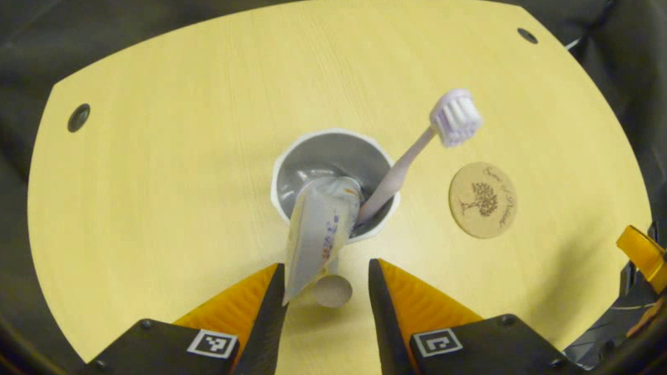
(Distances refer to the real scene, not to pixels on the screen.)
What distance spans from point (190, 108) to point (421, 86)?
1.027ft

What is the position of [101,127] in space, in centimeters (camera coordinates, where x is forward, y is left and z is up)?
(28.3, 35.6, 8.7)

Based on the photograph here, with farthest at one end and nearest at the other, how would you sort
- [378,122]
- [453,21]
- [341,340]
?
[453,21] → [378,122] → [341,340]

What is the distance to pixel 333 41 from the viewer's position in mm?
342

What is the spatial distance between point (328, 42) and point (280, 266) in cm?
35.4

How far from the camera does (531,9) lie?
0.442 meters

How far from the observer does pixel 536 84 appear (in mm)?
352

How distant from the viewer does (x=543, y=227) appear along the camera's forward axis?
10.85 inches

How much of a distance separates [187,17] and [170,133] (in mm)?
319

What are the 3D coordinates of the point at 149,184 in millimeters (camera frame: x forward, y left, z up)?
(264, 219, -3)

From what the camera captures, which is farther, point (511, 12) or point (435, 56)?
point (511, 12)

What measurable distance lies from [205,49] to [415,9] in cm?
40.0

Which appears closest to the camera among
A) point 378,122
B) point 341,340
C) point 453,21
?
point 341,340

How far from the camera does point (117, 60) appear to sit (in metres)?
0.323

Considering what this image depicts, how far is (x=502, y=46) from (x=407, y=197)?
41.2 cm

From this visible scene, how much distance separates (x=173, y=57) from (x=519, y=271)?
1.994ft

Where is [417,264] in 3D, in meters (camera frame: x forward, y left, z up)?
(0.257, -0.086, -0.093)

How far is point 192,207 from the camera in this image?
0.260m

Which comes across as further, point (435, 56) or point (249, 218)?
point (435, 56)

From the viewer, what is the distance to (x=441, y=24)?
0.377 meters

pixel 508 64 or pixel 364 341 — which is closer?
pixel 364 341

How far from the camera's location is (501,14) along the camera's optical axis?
418mm

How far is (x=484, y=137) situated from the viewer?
1.011 feet
